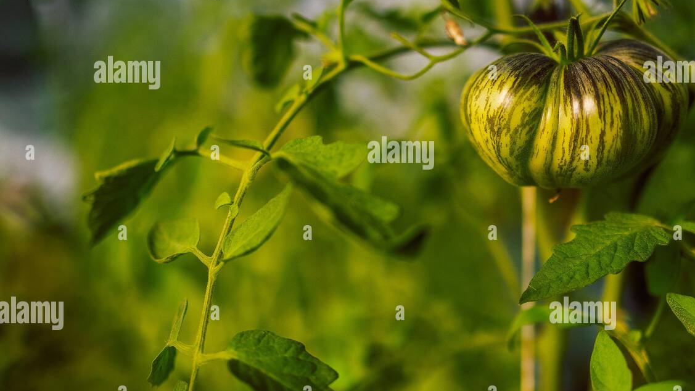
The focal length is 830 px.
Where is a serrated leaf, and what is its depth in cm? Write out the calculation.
Pixel: (596, 253)
Endpoints: (521, 296), (659, 222)
Size in pixels = sqrt((659 - 521)^2 + (296 - 222)^2) = 157 px
Real size ≈ 5.0 cm
Distance = focal length * real size / size in pixels = 830 * 5.0 / 157 = 26.4 cm
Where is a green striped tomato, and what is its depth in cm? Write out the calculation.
Pixel: (571, 116)
Endpoints: (462, 123), (687, 107)
Size in pixels = sqrt((687 - 462)^2 + (123 - 107)^2) = 226 px
Real size ≈ 7.4 cm
Distance = focal length * real size / size in pixels = 830 * 7.4 / 226 = 27.2 cm
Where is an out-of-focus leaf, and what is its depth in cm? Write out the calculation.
Pixel: (345, 197)
Endpoints: (286, 145), (414, 253)
Size in pixels = sqrt((414 - 286)^2 + (253 - 145)^2) = 167 px
Real size ≈ 5.9 cm
Distance = focal length * real size / size in pixels = 830 * 5.9 / 167 = 29.3 cm
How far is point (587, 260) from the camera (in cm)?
26.0
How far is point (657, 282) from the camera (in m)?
0.305
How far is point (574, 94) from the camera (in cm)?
26.7
